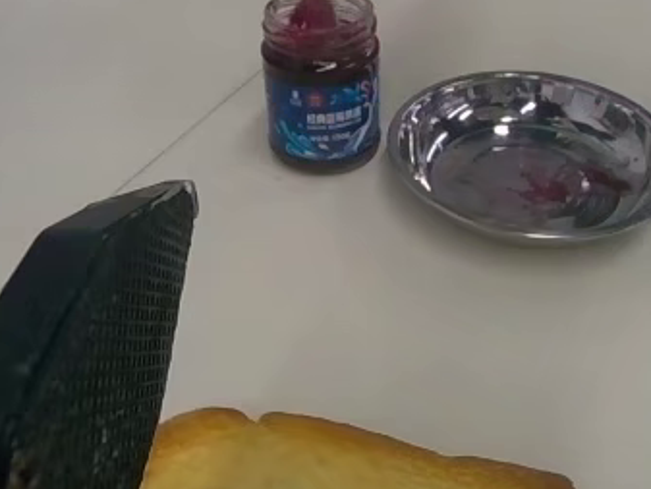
Question: So how far away from us is the jam @ (321, 66) in this picture?
A: 344 mm
B: 217 mm
Answer: A

Question: Hey, how wide's the jam @ (321, 66)?
A: 52 mm
B: 37 mm
Answer: A

